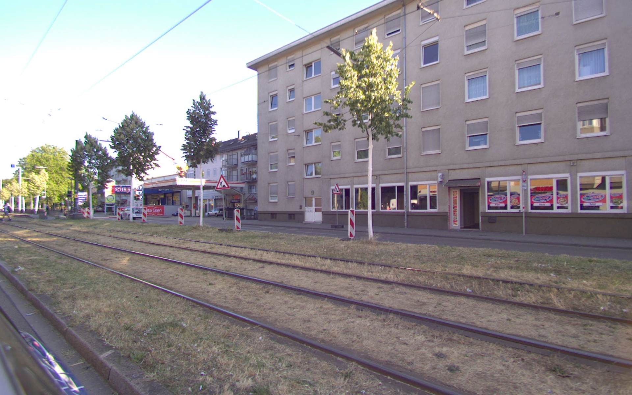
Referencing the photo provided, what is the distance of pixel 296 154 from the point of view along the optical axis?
2759 cm

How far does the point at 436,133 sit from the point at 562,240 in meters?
8.73

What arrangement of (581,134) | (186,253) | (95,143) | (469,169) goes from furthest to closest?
1. (95,143)
2. (469,169)
3. (581,134)
4. (186,253)

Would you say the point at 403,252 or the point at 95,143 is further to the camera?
the point at 95,143

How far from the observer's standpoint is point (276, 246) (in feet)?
37.8

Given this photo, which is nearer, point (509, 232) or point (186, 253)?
point (186, 253)

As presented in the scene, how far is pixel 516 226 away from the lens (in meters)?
17.2

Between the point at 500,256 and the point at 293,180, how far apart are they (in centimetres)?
2048

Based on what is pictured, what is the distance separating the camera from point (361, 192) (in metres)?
28.3

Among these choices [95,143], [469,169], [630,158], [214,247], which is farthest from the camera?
[95,143]

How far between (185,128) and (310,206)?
1287 centimetres

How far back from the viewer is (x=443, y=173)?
19.6 meters

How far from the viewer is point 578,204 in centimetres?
1557

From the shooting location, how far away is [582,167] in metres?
15.6

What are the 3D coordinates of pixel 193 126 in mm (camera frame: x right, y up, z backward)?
(-6496, 3769, -18129)

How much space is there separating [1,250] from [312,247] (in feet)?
33.3

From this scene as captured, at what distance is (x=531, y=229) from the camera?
16.8 meters

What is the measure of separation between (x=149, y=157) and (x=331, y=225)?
1507 cm

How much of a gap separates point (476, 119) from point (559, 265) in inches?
537

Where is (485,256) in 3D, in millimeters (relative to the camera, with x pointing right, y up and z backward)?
(4505, -1517, -8479)

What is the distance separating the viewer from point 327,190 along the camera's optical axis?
25.4m

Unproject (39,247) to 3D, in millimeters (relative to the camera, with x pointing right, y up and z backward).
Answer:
(-9860, -1803, -11907)

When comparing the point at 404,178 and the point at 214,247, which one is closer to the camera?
the point at 214,247
